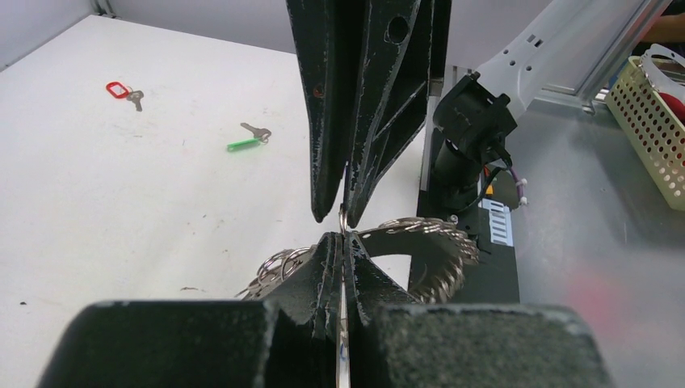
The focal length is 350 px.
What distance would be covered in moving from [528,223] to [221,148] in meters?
0.441

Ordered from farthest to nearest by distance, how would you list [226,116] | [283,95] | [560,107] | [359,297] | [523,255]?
[560,107] → [283,95] → [226,116] → [523,255] → [359,297]

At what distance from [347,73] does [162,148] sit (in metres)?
0.439

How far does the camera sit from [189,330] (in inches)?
1.28

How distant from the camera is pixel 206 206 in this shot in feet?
1.447

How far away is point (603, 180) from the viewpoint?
537 mm

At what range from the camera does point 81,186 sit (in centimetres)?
44.4

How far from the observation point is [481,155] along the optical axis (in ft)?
1.350

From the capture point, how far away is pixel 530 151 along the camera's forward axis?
22.25 inches

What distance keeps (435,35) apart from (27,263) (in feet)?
1.528

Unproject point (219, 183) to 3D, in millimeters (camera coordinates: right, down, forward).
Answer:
(-169, -18, 465)

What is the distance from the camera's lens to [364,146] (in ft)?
0.479

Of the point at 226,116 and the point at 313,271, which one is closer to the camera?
the point at 313,271

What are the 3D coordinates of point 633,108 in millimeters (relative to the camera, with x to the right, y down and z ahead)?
(486, -150, 586)

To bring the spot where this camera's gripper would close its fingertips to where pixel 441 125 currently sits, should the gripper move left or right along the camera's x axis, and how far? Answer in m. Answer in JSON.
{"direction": "right", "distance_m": 0.116}

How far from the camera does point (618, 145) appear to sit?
591mm

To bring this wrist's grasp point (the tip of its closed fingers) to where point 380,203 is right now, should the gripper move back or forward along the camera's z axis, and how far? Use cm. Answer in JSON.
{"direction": "forward", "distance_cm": 32.1}

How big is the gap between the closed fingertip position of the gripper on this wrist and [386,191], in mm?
340

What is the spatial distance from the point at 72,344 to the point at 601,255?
0.553 meters

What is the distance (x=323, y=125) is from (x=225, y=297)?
28.9cm

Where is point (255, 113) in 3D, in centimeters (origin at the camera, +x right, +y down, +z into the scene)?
(-14.6, -13.3, 55.9)

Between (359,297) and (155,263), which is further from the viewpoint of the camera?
(155,263)

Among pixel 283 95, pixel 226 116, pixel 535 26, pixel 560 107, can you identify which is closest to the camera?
pixel 535 26

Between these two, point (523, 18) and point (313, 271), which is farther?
point (523, 18)

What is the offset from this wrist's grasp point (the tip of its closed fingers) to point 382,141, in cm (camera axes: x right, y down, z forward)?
(1.8, -4.5, 1.6)

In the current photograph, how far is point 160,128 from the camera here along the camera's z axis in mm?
520

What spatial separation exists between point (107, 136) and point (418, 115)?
0.503 m
